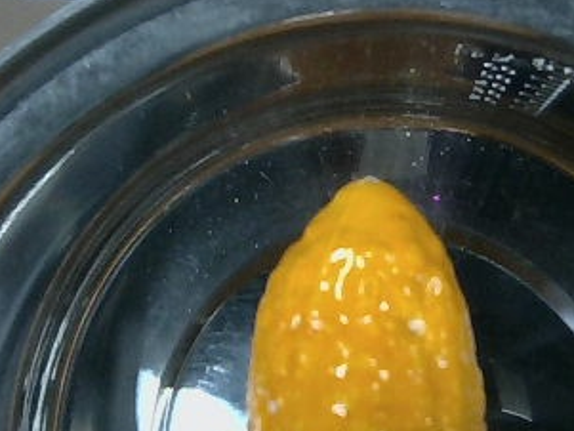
* **the point at (468, 287) depth value:** 246 mm
* **est. distance the point at (56, 54) to the point at (29, 153):** 21 mm
* **lens-to-point at (56, 54) distance:** 170 mm
* **the point at (0, 25) minus the point at (380, 164) depth:** 82 mm
* **relative depth the point at (168, 409) wrt the point at (29, 153):** 71 mm
* **the point at (88, 128) distance from viewpoint:** 178 mm
